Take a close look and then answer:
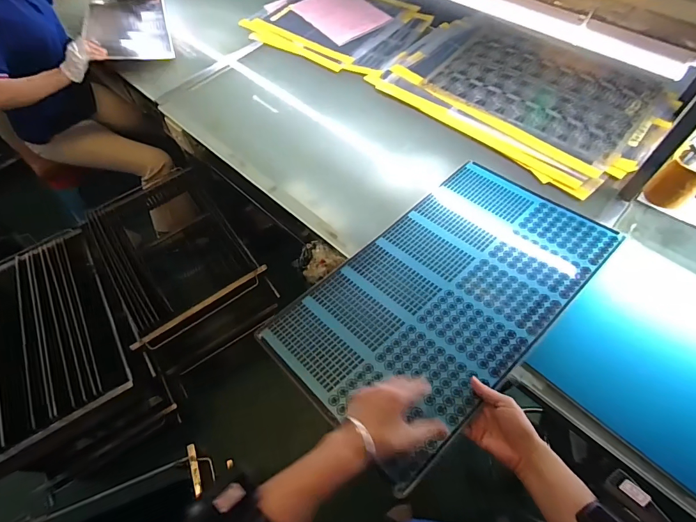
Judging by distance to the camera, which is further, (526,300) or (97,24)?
(97,24)

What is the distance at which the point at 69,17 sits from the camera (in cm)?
164.6

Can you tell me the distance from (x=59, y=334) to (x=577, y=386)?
1.451 m

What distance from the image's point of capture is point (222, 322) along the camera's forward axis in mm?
1283

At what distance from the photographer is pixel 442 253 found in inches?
29.80

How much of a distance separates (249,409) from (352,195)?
2.941ft

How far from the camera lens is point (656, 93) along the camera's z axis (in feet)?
3.365

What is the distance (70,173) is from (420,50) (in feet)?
4.819

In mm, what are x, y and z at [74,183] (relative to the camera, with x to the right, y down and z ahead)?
(-1174, -332, 1586)

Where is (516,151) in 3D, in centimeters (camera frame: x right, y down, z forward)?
(39.2, -25.4, 90.1)

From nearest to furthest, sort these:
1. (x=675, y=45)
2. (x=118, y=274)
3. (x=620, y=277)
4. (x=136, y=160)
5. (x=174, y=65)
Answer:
1. (x=675, y=45)
2. (x=620, y=277)
3. (x=118, y=274)
4. (x=174, y=65)
5. (x=136, y=160)

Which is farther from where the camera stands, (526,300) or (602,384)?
(602,384)

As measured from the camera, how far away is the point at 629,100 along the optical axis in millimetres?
1005

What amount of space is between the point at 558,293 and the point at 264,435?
1131 millimetres

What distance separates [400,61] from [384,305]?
2.654ft

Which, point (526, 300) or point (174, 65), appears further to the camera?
point (174, 65)

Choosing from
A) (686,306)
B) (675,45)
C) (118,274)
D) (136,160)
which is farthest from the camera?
(136,160)

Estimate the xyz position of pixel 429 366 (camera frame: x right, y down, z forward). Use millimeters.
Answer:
(127, 167, 600)

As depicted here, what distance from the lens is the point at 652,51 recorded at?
64.2cm

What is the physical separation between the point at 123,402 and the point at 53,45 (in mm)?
1165

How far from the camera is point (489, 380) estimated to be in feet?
1.904

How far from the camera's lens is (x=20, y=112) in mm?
1307

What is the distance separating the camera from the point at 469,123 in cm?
96.5
